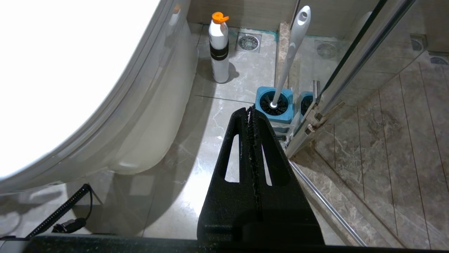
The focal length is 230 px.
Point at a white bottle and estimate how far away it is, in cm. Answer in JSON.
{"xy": [219, 40], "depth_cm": 64.3}
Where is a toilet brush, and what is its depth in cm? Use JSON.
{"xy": [273, 98], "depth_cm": 59.0}
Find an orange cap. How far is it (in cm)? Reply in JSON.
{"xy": [219, 18], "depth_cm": 59.3}
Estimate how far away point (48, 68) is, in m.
0.337
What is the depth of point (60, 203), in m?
0.674
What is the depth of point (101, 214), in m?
0.661
